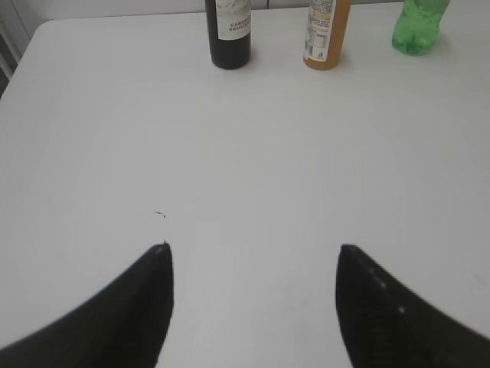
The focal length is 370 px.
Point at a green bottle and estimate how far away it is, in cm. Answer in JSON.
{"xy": [416, 34], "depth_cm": 54.0}
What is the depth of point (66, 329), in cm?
7.3
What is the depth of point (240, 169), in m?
0.43
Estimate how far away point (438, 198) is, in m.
0.40
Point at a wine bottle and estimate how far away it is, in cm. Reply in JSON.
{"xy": [228, 15], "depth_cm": 48.3}
